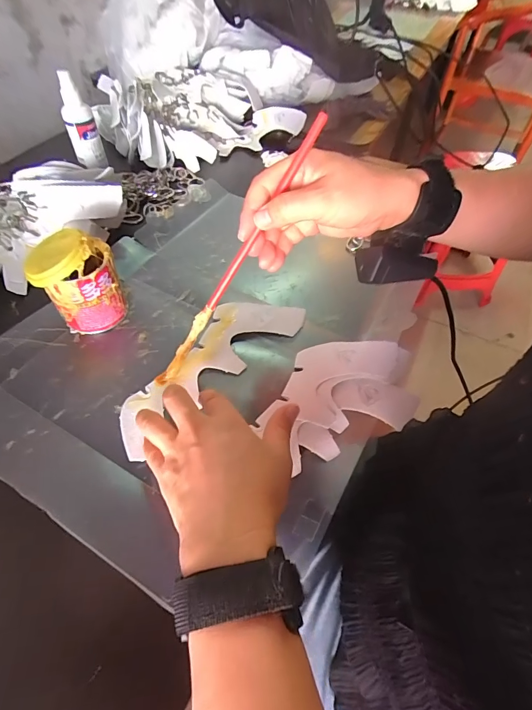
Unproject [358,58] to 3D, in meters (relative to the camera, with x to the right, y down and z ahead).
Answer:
(0.163, -0.523, 0.671)

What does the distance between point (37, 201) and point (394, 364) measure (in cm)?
43.0

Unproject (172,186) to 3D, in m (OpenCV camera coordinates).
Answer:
(-0.137, -0.246, 0.557)

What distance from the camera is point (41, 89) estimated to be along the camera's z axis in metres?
0.733

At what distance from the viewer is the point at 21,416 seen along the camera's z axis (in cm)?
33.0

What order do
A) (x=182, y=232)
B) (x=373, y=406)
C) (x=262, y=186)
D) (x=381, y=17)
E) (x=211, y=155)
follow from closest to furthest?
(x=262, y=186), (x=373, y=406), (x=182, y=232), (x=211, y=155), (x=381, y=17)

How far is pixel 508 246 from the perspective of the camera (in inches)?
12.45

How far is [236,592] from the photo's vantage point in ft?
0.556

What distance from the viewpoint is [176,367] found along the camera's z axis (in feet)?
1.141

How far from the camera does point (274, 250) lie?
320 millimetres

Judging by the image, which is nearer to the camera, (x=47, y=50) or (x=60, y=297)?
(x=60, y=297)

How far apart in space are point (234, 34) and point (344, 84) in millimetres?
216

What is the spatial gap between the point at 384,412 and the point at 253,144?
527mm

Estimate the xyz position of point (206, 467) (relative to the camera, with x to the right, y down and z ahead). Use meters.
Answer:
(-0.035, 0.066, 0.224)

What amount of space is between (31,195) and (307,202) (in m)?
0.344

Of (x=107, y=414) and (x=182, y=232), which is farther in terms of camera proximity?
(x=182, y=232)

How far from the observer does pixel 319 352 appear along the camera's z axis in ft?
1.195

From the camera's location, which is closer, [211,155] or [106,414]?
[106,414]

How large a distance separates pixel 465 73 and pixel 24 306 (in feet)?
8.780

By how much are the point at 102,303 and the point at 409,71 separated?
900 mm

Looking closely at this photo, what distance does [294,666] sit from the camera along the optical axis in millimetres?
159

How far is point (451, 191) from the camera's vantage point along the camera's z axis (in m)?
0.283

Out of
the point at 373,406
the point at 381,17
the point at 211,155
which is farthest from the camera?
the point at 381,17
